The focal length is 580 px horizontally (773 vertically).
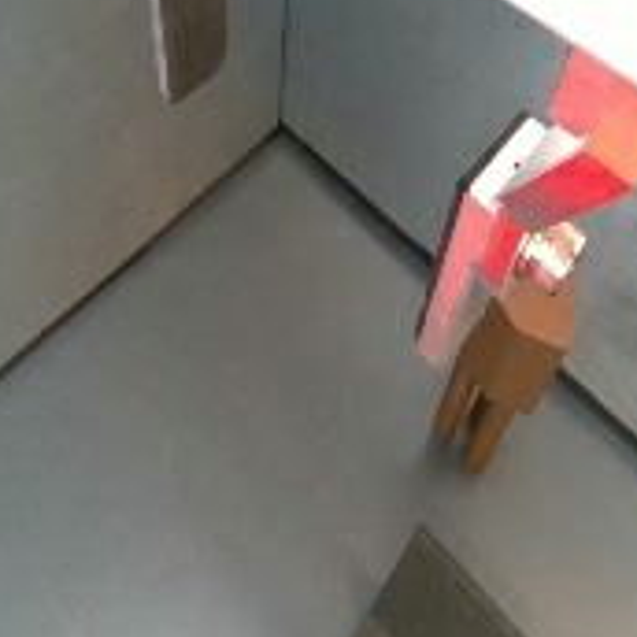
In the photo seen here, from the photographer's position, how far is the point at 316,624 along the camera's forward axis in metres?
0.272

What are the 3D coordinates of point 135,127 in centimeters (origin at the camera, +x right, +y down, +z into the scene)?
(-11.2, -8.8, 34.5)

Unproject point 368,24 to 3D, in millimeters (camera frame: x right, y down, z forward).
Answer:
(32, -145, 380)

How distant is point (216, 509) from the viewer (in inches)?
11.51

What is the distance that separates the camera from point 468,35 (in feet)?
1.155

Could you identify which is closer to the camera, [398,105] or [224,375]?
[224,375]

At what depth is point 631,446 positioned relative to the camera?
326 mm

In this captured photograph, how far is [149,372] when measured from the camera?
12.75 inches

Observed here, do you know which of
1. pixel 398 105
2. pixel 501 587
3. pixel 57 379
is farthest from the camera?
pixel 398 105

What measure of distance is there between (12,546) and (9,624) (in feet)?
0.092

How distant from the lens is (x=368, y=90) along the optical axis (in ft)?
1.244

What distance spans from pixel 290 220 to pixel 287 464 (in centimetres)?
13.0

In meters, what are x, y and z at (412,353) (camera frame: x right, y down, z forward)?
(0.054, 0.015, 0.343)

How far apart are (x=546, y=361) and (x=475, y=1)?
0.632 feet

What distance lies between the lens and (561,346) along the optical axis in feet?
0.748

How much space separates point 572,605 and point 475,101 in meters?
0.210

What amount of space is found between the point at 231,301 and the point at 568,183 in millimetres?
274

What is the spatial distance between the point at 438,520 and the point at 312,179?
0.619 feet

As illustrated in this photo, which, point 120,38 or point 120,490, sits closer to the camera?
point 120,490

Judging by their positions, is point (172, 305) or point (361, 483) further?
point (172, 305)

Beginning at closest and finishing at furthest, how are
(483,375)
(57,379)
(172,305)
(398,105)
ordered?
(483,375) < (57,379) < (172,305) < (398,105)

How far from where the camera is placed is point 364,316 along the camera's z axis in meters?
0.352

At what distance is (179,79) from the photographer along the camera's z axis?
0.131 meters
